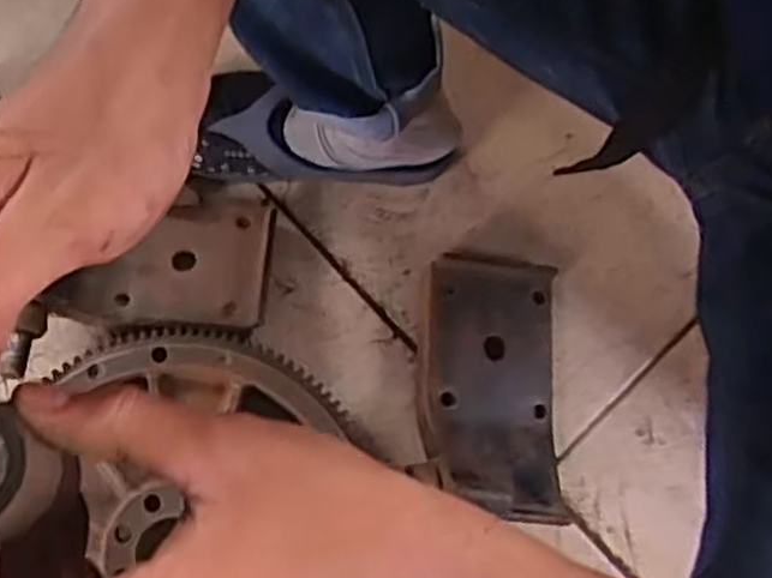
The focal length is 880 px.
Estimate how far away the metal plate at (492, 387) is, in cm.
69.6
